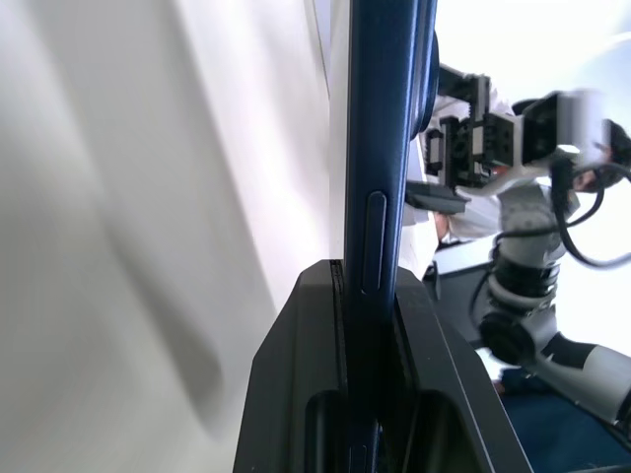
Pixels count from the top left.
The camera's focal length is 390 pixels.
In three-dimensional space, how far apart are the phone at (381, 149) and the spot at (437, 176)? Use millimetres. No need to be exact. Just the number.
255
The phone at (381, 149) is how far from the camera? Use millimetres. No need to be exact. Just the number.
63
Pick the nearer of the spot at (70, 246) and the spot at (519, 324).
spot at (70, 246)
